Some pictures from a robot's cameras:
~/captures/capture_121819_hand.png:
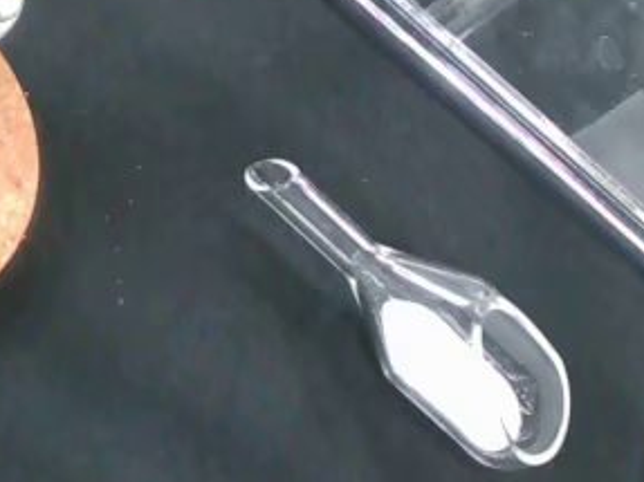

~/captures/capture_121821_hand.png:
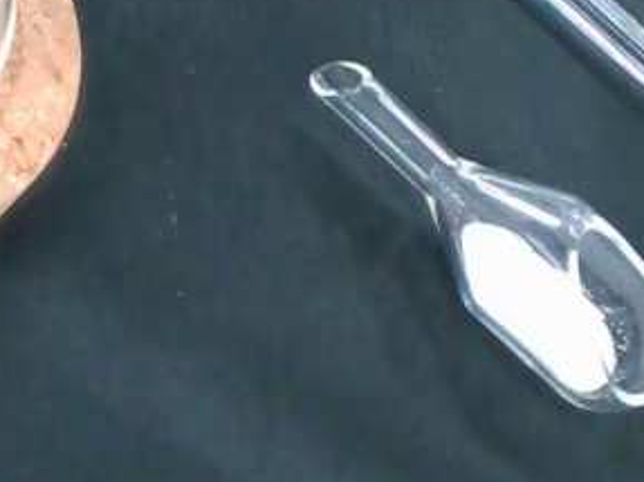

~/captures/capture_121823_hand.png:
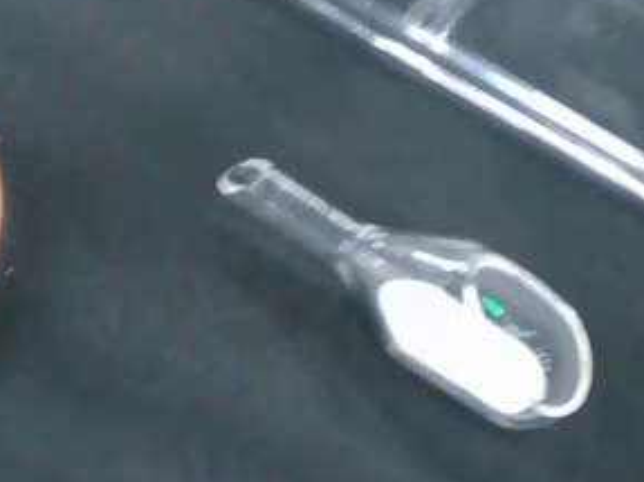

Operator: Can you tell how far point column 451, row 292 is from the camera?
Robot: around 34.8 cm
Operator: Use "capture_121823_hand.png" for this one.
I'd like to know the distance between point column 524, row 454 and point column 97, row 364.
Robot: around 11.4 cm
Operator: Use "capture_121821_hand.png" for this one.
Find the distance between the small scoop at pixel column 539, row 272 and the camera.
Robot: around 31.6 cm
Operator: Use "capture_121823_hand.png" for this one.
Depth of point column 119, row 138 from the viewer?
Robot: around 35.0 cm
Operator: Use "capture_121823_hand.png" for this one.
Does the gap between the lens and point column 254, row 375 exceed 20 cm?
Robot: yes
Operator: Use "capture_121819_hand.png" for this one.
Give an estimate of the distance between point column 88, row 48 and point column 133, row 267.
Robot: around 5.6 cm
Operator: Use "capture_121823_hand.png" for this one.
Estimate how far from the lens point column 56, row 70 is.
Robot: around 35.2 cm
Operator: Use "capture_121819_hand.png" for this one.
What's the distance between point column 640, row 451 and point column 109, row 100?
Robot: around 18.1 cm
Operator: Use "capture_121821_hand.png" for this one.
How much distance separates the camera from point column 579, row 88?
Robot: around 35.9 cm
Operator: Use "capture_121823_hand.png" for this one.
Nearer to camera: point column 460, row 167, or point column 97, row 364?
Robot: point column 97, row 364
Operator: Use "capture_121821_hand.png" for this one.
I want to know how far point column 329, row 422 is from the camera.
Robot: around 28.6 cm
